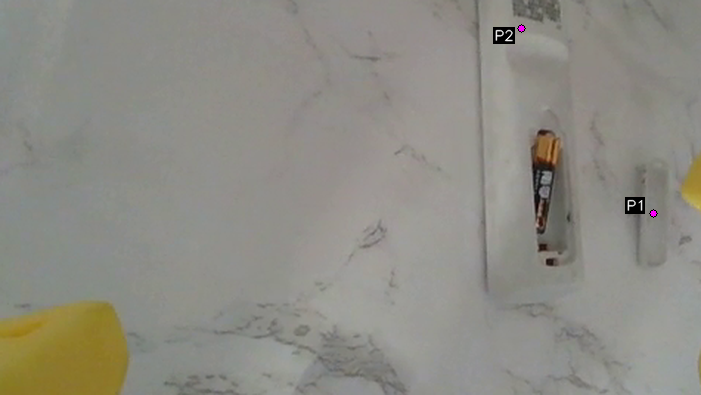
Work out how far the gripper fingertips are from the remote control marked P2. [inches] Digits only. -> 7.6
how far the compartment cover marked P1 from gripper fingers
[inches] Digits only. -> 10.6
